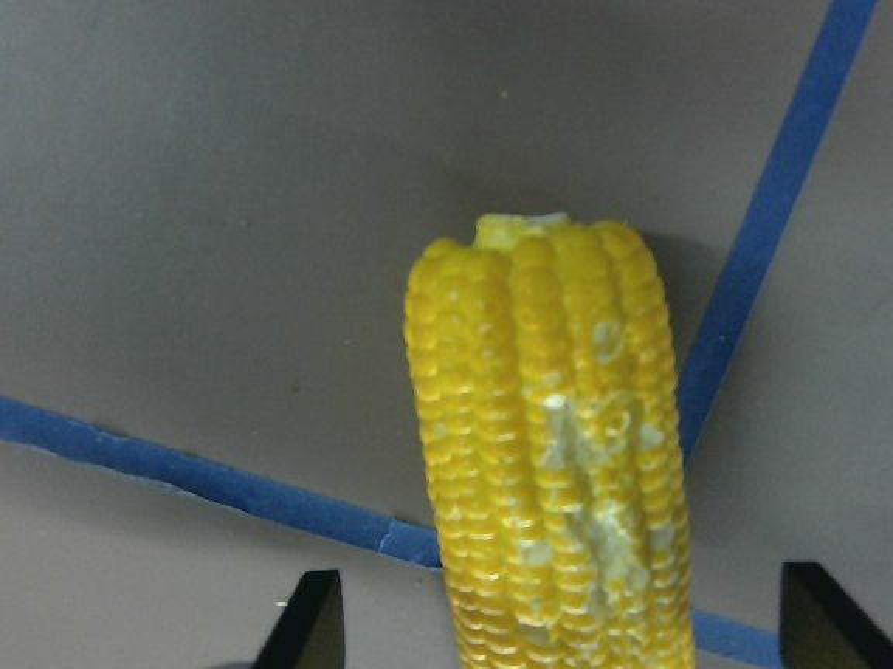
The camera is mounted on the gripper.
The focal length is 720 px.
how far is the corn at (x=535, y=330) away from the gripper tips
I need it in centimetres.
6.8 cm.
